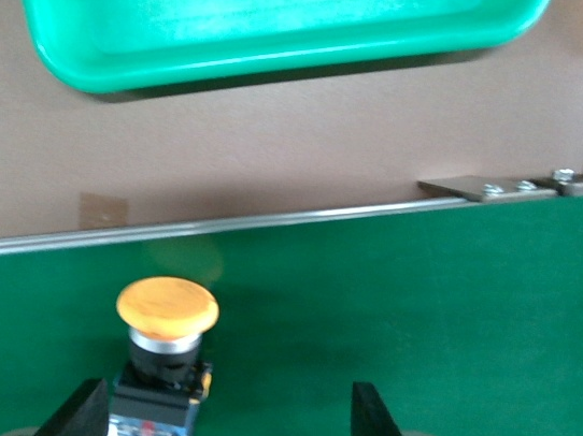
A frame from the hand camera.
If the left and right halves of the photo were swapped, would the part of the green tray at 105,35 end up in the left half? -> no
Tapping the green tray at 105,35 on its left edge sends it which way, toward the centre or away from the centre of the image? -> toward the centre
